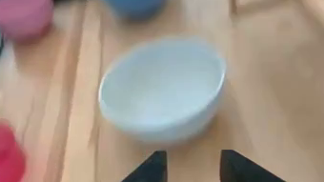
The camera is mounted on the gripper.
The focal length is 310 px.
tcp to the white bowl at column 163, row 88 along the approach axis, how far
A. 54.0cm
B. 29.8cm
B. 29.8cm
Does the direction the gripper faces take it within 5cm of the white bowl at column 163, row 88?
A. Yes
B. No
B. No
